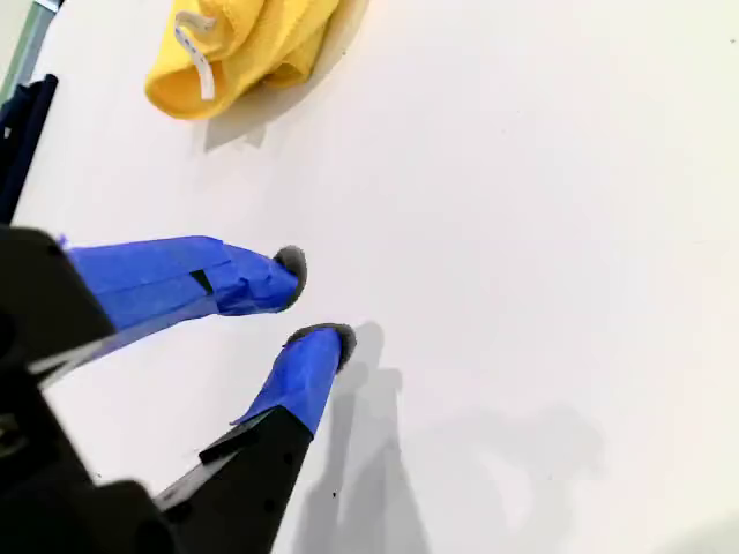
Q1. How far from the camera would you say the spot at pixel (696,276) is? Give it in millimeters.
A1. 110 mm.

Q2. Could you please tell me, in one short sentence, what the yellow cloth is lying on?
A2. The yellow cloth is lying on a white surface.

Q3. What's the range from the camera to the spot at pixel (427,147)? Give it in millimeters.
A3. 174 mm.

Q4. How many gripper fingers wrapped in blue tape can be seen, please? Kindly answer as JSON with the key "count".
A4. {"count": 2}

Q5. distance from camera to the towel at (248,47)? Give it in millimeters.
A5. 237 mm.

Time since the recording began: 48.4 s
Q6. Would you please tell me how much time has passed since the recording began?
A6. 48.4 s

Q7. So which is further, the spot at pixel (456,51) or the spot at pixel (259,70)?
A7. The spot at pixel (259,70).

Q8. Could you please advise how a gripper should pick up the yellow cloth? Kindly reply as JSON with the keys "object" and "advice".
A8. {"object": "yellow cloth", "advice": "Pinch a raised fold of the fabric, close firmly, and lift slowly so it does not slip."}

